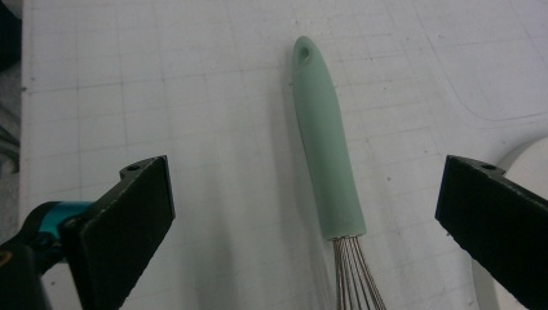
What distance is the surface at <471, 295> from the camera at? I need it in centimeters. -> It's roughly 15.9 centimeters from the lens.
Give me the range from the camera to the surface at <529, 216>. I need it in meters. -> Close to 0.063 meters.
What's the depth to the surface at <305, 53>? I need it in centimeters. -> Roughly 17.8 centimeters.
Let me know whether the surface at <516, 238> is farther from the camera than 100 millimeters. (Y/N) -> N
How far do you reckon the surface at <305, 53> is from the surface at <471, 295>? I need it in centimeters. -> Straight line: 17.2 centimeters.
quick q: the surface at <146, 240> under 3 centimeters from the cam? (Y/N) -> N
